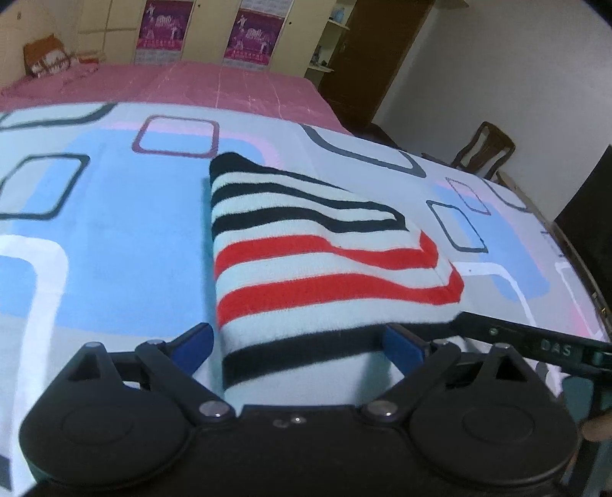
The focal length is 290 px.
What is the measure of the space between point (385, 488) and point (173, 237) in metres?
0.214

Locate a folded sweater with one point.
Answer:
[306, 268]

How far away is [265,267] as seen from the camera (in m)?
0.167

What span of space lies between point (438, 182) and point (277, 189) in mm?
418

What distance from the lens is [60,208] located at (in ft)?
0.600

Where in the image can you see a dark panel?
(589, 214)

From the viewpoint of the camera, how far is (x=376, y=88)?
9.328 feet

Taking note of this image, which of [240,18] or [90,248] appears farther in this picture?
[240,18]

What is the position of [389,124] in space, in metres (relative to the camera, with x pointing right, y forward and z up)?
(1.093, 3.065, 1.637)

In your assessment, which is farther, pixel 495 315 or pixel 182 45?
pixel 182 45

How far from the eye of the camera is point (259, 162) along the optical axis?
0.325 meters

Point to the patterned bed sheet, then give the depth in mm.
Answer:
(96, 229), 186 mm

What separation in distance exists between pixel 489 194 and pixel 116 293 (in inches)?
31.99

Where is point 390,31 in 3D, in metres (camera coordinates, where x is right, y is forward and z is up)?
(1.003, 2.267, 2.502)

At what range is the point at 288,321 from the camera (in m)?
0.147

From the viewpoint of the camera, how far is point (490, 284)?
337 mm

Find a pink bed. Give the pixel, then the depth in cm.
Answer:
[191, 88], 104.3 cm

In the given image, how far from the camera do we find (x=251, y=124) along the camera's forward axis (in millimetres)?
395

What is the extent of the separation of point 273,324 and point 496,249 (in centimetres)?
45.8

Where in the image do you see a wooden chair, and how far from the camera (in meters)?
[482, 153], 1.919 meters

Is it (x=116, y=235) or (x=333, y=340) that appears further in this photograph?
(x=116, y=235)

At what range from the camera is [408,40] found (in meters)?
2.382
